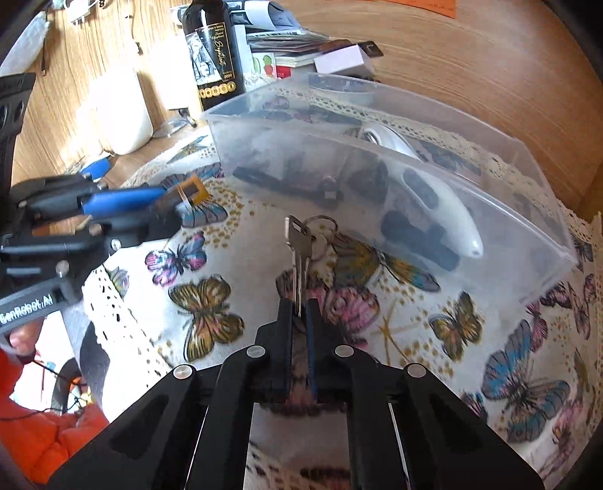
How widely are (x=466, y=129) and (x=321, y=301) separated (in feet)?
0.732

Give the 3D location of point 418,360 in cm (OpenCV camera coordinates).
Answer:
(6.8, 6.1, 10.4)

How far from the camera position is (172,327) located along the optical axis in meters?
0.121

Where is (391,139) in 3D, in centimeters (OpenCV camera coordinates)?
(8.0, -9.2, 16.7)

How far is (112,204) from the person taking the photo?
4.09 inches

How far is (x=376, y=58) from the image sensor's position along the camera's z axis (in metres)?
0.259

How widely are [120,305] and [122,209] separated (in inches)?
2.70

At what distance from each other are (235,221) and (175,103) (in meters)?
0.368

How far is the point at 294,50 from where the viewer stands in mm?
229

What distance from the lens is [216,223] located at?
0.170 m

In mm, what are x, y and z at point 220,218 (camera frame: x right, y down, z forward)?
(-58, -25, 173)

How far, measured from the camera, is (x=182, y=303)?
0.131 m

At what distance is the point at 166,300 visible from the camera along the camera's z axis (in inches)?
5.19

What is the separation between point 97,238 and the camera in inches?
3.01

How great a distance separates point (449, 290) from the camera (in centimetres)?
12.7

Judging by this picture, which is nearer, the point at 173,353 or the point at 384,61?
the point at 173,353

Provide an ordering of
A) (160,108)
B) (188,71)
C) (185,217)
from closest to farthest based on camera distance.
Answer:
(185,217) → (188,71) → (160,108)

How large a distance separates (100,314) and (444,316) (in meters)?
0.233

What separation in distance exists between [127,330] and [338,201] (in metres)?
0.160

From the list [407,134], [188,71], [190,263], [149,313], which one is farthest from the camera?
[188,71]

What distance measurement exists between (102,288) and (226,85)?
0.961 feet

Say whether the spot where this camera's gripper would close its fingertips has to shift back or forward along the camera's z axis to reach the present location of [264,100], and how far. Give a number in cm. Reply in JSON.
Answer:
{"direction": "forward", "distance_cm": 5.0}

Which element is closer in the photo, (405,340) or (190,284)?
(405,340)

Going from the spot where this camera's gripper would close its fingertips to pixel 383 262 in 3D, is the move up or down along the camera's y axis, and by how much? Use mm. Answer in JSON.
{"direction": "up", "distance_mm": 28}

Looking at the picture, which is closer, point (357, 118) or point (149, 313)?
point (149, 313)

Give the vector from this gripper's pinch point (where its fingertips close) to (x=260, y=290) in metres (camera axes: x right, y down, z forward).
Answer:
(-0.022, -0.012, 0.006)

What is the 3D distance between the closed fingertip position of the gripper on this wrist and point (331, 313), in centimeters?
2.0
